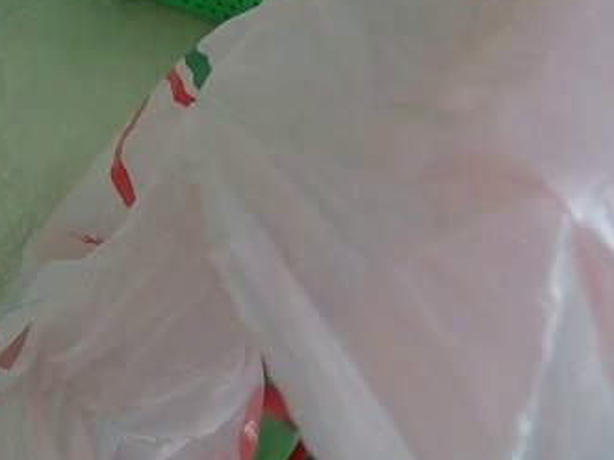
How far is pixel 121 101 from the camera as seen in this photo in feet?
1.17

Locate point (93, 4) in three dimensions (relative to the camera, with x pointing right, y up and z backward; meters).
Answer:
(-0.110, 0.117, -0.374)

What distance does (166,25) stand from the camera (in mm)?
377

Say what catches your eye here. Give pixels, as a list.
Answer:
- film (512, 204)

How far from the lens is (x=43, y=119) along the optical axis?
348 mm

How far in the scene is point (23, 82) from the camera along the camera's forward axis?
13.87 inches

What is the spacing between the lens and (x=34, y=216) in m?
0.33

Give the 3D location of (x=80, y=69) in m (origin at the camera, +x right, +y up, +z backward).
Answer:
(-0.111, 0.080, -0.360)

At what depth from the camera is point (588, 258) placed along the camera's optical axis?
8.5 cm

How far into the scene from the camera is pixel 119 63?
36.4cm

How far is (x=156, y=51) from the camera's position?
37.1 cm
